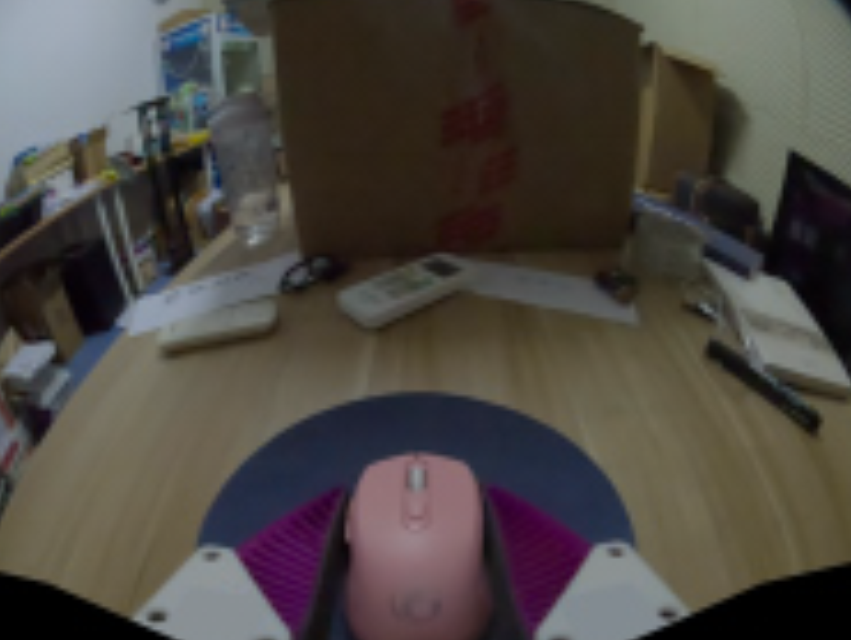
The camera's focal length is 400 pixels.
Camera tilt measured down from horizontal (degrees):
33
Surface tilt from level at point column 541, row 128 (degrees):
89
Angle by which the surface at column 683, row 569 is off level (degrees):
0
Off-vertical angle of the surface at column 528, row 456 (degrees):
90
